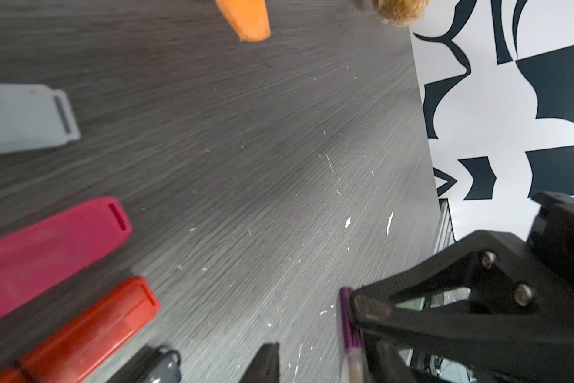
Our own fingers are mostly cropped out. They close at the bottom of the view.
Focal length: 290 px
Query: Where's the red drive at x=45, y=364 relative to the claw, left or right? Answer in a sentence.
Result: Measured against the claw, the red drive at x=45, y=364 lies left.
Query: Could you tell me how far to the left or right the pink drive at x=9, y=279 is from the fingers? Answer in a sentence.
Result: The TCP must translate sideways to align with the pink drive at x=9, y=279, by 8.8 cm to the left.
